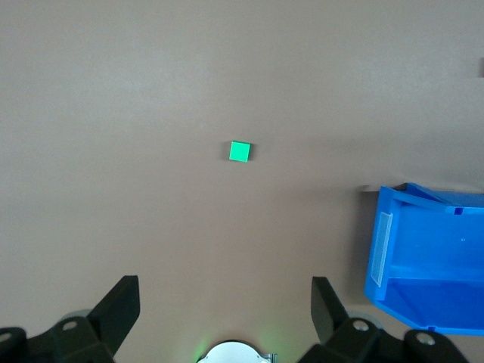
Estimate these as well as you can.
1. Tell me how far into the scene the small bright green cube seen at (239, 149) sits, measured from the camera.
56.9 cm
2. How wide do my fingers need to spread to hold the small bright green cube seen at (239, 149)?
3.5 cm
